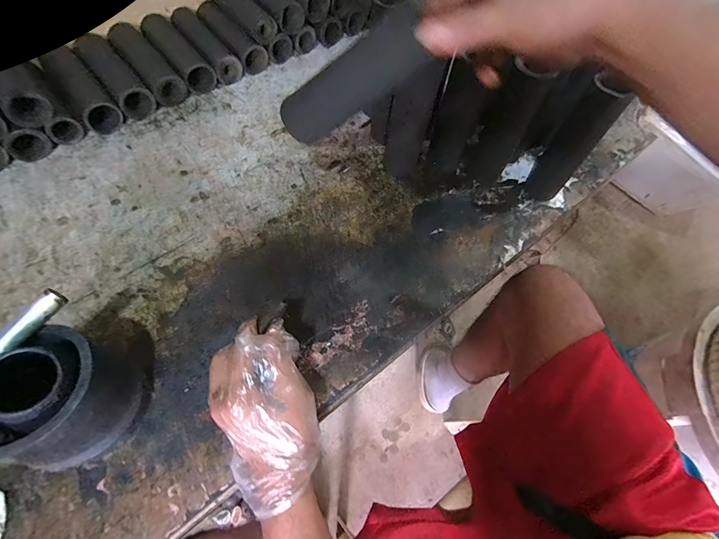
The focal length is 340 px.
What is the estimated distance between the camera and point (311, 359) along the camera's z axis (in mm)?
400

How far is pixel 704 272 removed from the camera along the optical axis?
99.1 cm

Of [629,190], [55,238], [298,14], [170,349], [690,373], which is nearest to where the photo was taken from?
[170,349]

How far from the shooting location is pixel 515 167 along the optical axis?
1.925 ft

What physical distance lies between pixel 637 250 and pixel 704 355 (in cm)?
61.4

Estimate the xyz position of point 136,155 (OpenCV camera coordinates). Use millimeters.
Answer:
(-354, -180, 544)

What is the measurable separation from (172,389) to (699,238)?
1350 millimetres

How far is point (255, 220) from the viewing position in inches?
19.56

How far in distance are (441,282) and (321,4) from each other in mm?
579

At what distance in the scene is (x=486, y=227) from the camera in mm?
517

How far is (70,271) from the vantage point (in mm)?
440

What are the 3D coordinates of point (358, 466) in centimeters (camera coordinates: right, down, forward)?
(-0.3, 47.5, 82.7)

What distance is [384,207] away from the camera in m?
0.52

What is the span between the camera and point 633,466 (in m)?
0.39

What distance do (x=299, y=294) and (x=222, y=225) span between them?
15.8cm

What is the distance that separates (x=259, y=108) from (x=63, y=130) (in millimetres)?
301

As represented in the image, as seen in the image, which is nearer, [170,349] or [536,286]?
[170,349]

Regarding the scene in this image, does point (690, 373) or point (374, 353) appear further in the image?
point (690, 373)

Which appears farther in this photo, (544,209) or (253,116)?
(253,116)

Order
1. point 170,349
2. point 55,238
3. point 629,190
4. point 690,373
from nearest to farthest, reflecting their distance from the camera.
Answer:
point 170,349
point 55,238
point 690,373
point 629,190

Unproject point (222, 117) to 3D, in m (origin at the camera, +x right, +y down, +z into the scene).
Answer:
(-0.239, -0.266, 0.599)

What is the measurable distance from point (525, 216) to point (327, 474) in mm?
720

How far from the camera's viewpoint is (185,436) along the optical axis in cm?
35.2
